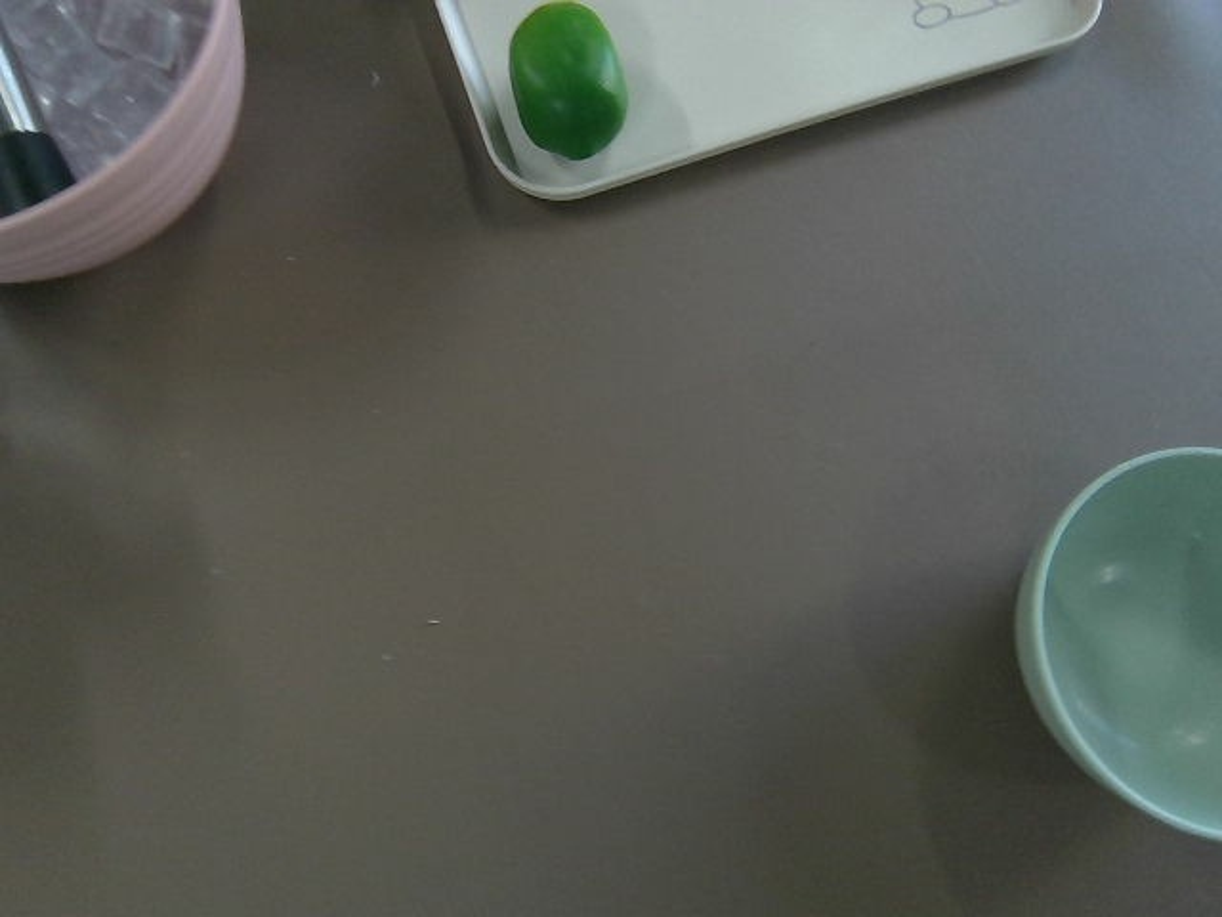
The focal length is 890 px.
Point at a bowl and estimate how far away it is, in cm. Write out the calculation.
Position in the image: (121, 205)
Edges: (25, 282), (243, 62)
Apparent size = sqrt((243 - 25)**2 + (282 - 62)**2) = 310 px
Physical size ~ 11.7 cm
Depth = focal length * physical size / apparent size = 890 * 11.7 / 310 = 33.6 cm
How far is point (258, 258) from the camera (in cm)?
38.7
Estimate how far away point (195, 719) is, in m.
0.339
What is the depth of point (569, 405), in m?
0.375
